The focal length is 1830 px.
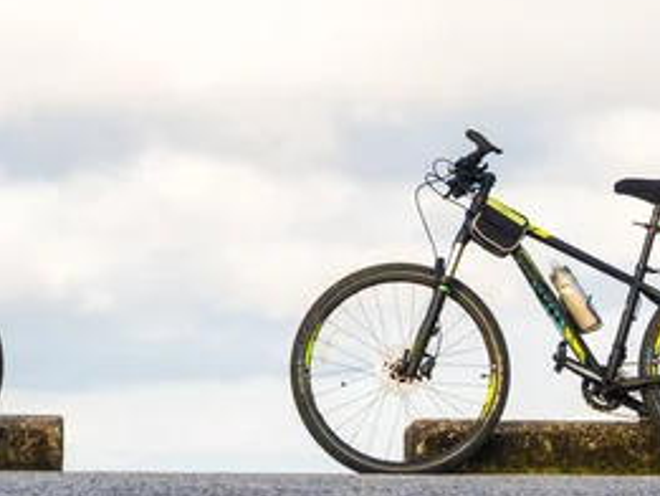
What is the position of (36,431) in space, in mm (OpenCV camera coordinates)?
(-1552, 972, 9630)

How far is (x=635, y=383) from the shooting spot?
958cm

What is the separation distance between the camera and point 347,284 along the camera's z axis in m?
9.24

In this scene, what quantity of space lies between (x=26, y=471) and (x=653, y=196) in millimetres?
3532

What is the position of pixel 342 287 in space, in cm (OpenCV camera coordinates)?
(6, 20, 923)

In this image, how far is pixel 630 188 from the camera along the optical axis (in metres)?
9.66

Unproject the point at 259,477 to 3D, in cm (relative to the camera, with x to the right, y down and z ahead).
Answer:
(-31, 99, 792)

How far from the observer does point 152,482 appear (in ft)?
23.6

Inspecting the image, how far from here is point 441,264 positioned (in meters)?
9.35

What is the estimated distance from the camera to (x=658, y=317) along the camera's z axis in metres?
9.59

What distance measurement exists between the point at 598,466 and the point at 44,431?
123 inches

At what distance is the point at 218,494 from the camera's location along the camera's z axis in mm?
6206

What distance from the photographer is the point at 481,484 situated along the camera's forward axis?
738 centimetres

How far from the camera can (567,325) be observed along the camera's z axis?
9.56 metres
